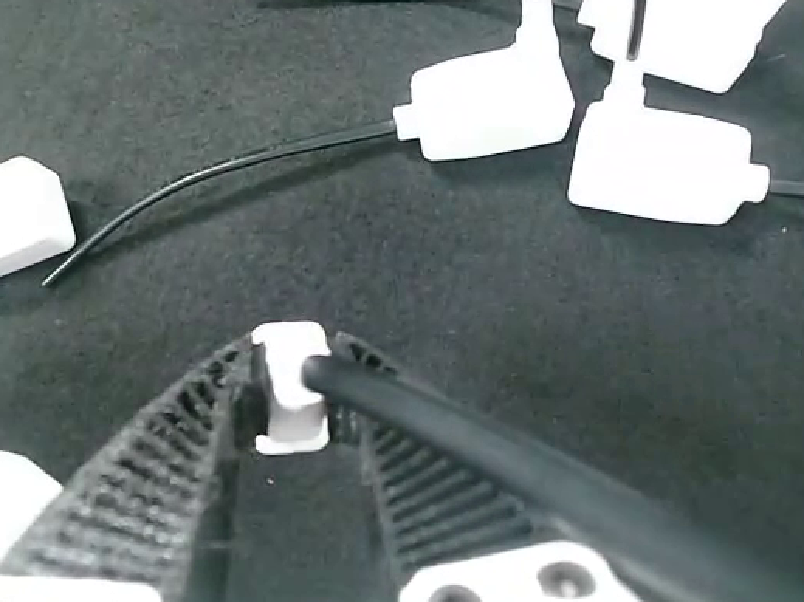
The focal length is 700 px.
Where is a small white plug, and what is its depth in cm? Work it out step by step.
Location: (282, 396)
Edge pixels: (290, 323), (294, 452)
Span in the image = √((294 - 290)² + (452 - 323)²) = 129 px
Physical span ≈ 2.4 cm
Distance = focal length · physical span / span in the image = 700 · 2.4 / 129 = 13.0 cm
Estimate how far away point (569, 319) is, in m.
0.211
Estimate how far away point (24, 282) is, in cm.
23.4
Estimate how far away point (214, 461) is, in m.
0.097
